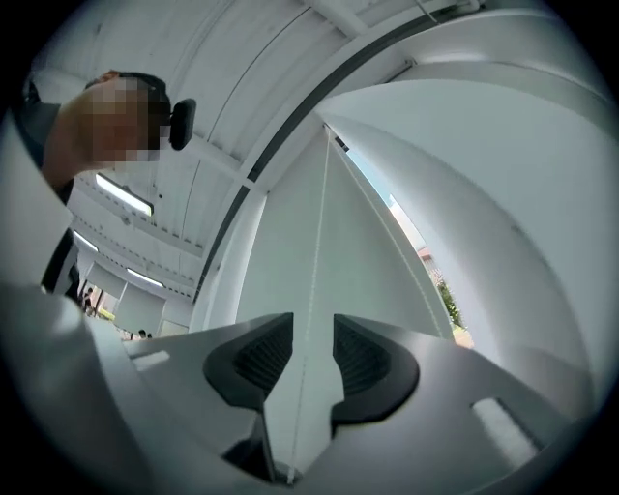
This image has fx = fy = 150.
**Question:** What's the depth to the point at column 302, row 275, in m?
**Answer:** 0.365 m

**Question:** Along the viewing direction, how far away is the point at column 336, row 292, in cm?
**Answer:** 26.1 cm

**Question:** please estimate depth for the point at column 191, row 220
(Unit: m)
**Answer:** 1.837 m

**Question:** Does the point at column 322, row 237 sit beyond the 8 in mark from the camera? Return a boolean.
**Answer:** true

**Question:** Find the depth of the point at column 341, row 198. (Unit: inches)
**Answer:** 14.7 in

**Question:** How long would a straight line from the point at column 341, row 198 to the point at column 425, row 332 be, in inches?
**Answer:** 13.2 in

